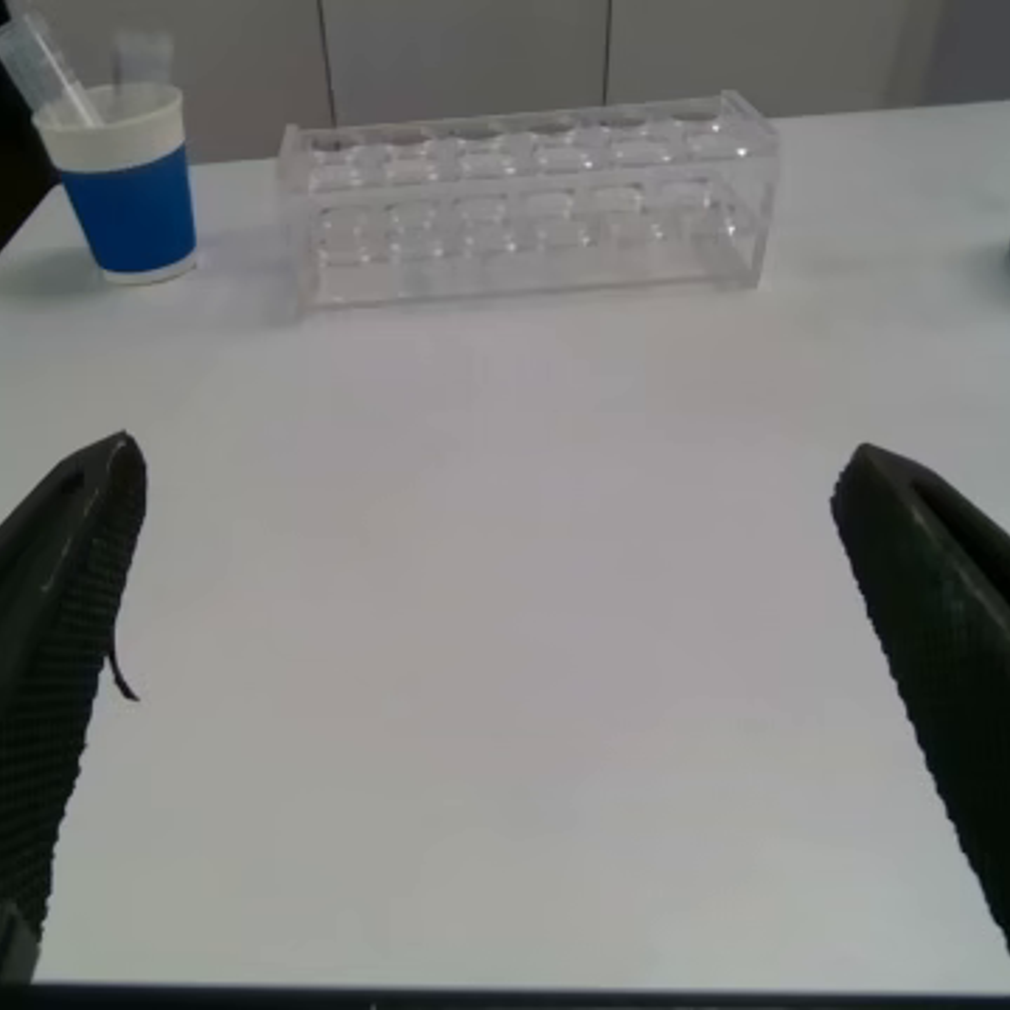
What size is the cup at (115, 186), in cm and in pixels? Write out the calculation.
Real span ≈ 10.6 cm
Edge pixels: (105, 88), (125, 280)
Apparent span = √((125 - 105)² + (280 - 88)²) = 193 px
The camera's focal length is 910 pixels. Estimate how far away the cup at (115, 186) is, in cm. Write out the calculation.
Distance = focal length × real span / apparent span = 910 × 10.6 / 193 = 50.0 cm
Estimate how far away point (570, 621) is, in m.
0.300
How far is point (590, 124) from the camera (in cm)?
47.1
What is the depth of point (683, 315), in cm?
44.2
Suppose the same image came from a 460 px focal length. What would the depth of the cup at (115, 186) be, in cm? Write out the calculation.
Distance = focal length × real span / apparent span = 460 × 10.6 / 193 = 25.3 cm
